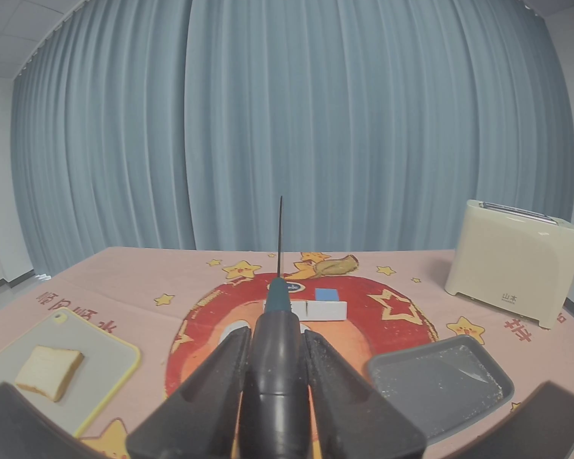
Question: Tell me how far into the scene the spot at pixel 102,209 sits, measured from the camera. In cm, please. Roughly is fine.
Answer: 106 cm

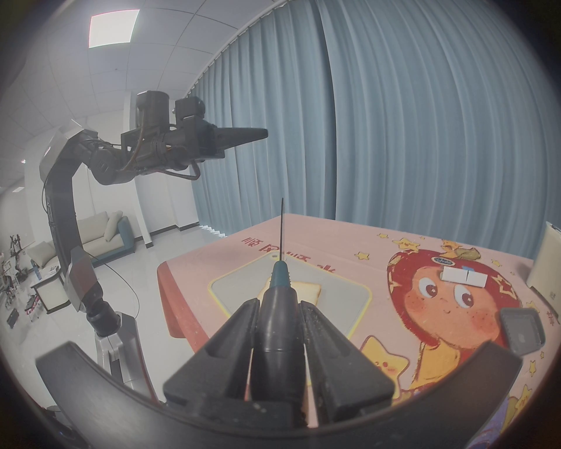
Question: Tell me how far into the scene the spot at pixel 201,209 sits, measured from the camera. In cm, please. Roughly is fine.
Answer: 285 cm

